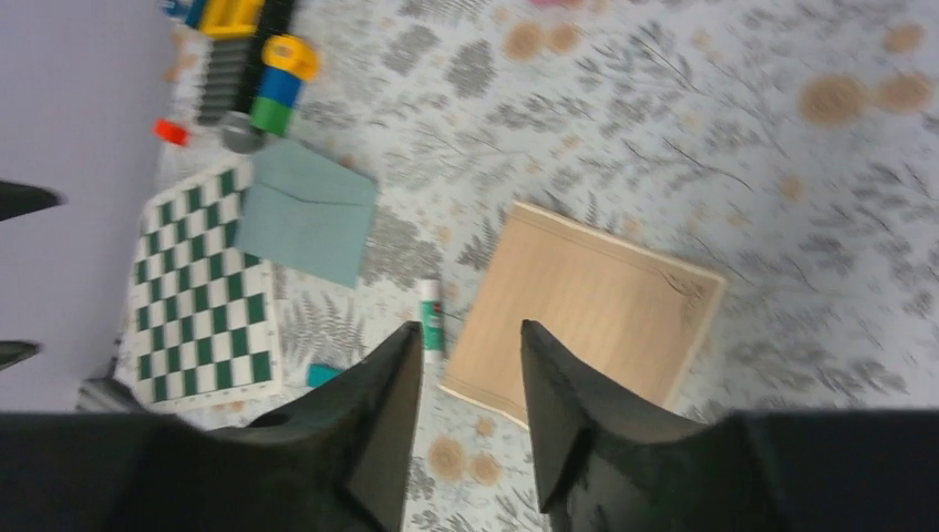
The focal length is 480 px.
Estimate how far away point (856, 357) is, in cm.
32.3
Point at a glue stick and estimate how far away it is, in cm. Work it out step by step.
Location: (429, 302)
Edge pixels: (429, 279), (434, 363)
Size in pixels = √((434 - 429)² + (363 - 279)²) = 84 px
Real size ≈ 8.3 cm
Depth = focal length × real size / size in pixels = 480 × 8.3 / 84 = 47.4 cm
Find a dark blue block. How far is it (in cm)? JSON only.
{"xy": [281, 83], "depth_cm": 58.9}
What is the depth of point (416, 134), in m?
0.516
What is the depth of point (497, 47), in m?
0.478
